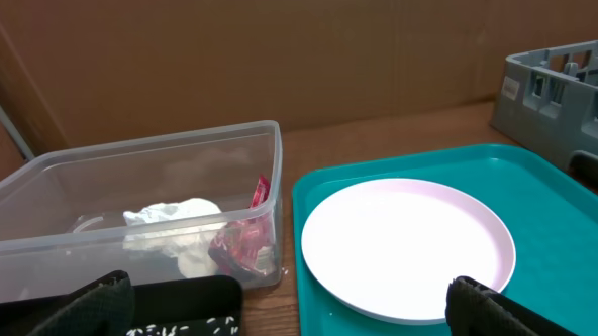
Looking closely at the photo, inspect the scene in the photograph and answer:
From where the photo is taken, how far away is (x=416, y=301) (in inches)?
10.34

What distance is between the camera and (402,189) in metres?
0.378

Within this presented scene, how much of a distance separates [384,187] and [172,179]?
270mm

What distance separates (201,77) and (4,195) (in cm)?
33.3

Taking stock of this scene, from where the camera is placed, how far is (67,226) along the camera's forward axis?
0.424 meters

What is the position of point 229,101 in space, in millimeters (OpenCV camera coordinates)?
(-126, -122, 599)

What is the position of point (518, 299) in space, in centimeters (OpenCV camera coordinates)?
(17.4, 10.4, 25.8)

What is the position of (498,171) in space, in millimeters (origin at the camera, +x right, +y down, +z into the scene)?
(248, 4, 410)

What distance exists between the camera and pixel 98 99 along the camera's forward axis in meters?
0.610

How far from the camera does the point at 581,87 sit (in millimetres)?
367

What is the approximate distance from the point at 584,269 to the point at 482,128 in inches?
11.64

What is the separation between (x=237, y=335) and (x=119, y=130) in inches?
21.66

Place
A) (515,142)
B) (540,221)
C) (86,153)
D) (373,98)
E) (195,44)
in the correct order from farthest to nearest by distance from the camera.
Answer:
(373,98) > (195,44) > (515,142) > (86,153) > (540,221)

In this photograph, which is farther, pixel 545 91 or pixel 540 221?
pixel 545 91

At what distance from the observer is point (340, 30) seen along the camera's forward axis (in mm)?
536

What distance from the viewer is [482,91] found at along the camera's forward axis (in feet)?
1.963

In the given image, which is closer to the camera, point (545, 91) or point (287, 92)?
point (545, 91)

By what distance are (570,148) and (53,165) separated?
0.634m

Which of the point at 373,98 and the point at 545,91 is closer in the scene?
the point at 545,91

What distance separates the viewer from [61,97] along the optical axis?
2.015 ft

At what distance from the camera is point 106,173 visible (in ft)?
1.381

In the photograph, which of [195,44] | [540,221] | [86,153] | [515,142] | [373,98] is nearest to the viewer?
[540,221]

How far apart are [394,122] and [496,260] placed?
1.141 ft
